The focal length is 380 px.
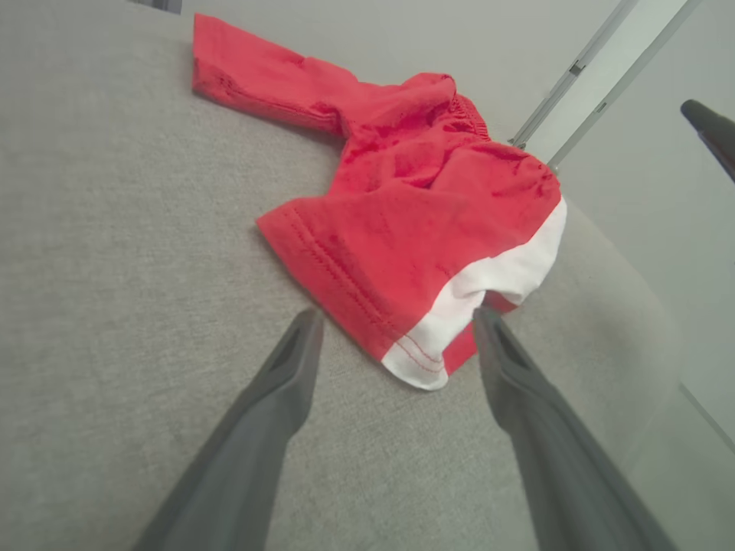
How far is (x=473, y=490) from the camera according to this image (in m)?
0.15

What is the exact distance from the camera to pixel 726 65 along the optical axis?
2.626ft

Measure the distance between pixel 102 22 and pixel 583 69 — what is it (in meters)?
1.24

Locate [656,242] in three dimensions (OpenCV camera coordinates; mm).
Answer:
(781, -90, 943)

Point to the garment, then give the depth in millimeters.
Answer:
(417, 206), 182 millimeters

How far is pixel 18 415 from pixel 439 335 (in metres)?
0.13

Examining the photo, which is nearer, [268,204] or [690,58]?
[268,204]

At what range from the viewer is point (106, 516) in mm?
97

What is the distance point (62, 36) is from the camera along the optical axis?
0.21 m

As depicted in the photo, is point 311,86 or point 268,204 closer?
point 268,204

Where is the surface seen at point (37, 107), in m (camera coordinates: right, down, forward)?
(-0.137, -0.070, 0.166)

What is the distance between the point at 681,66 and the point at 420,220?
1148mm

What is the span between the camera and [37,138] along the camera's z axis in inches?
6.12

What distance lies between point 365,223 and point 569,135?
1231 mm

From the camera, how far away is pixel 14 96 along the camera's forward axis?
16.5 centimetres

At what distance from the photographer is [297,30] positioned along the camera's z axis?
66.3 cm

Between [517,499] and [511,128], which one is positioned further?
[511,128]

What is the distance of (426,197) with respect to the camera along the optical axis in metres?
0.18
